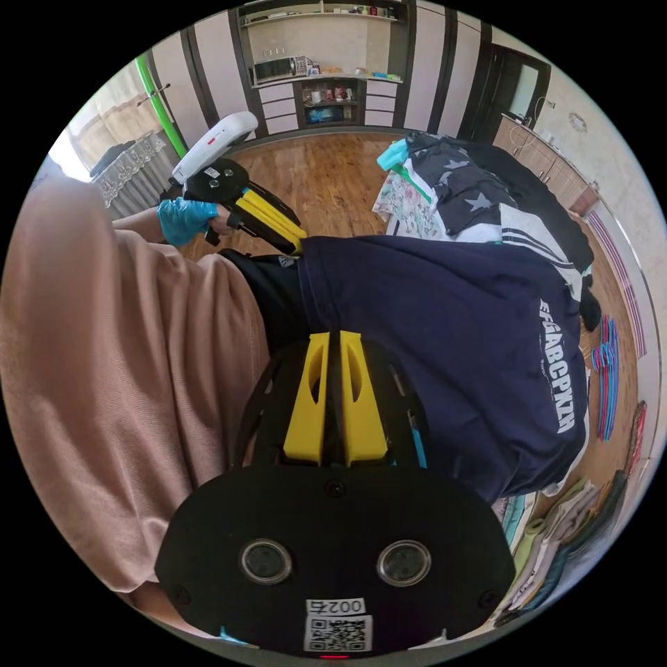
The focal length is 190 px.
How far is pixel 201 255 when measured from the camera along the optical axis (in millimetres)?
1340

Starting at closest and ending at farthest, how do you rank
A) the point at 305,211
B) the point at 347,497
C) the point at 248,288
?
the point at 347,497, the point at 248,288, the point at 305,211

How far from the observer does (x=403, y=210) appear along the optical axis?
76.8 cm

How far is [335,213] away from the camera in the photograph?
1395 millimetres

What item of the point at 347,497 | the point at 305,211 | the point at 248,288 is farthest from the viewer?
the point at 305,211

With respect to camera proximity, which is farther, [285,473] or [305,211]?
[305,211]

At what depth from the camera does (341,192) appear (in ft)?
4.836

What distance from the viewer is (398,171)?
24.88 inches

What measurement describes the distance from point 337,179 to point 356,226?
739 mm

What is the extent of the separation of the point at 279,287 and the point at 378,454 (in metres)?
0.241

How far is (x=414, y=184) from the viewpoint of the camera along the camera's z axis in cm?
57.0

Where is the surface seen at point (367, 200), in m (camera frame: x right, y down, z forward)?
(0.266, -1.153, 1.421)

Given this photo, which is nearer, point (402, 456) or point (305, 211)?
point (402, 456)

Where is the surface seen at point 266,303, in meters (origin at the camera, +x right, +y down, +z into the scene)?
(-0.091, -0.041, 0.241)

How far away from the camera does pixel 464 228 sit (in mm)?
416

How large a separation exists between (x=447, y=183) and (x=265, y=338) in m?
0.692

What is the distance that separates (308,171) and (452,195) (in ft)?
6.202

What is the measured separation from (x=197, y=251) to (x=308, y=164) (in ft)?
5.060

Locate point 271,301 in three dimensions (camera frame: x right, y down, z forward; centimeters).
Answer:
(-8.4, -4.4, 24.1)

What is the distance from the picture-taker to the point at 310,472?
0.157 ft

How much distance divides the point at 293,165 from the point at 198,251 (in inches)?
58.57

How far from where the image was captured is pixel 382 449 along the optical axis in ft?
0.197
